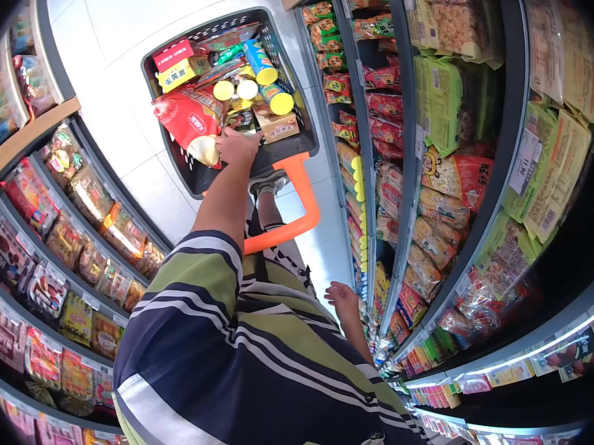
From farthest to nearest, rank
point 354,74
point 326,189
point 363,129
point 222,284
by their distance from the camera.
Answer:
point 326,189 > point 363,129 > point 354,74 > point 222,284

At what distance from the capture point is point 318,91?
983 mm

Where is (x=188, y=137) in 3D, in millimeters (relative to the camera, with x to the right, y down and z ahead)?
(-309, -241, 564)

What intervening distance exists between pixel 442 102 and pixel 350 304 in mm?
536

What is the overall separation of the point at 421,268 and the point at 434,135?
20.74 inches

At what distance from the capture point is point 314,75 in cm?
92.5

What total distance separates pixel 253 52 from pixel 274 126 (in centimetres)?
30.0

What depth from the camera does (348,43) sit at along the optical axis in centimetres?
56.9

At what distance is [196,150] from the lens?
58.6 cm

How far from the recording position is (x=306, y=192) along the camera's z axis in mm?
512

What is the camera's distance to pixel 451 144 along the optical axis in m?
0.412

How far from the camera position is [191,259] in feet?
0.700

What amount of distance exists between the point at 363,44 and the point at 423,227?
654 mm

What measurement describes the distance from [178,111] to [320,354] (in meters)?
0.635

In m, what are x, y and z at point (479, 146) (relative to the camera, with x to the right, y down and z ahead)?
(0.501, -0.212, 0.451)

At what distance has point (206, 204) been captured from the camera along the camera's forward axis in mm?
321

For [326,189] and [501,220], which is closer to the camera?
[501,220]

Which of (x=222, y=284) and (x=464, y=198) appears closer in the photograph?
(x=222, y=284)

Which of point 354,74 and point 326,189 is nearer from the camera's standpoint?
point 354,74

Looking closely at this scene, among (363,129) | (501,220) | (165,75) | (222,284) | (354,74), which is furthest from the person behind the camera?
(363,129)

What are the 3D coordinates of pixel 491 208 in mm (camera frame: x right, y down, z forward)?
(365, -28, 313)

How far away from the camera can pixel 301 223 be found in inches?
19.07

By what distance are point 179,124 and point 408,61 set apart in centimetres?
60.4
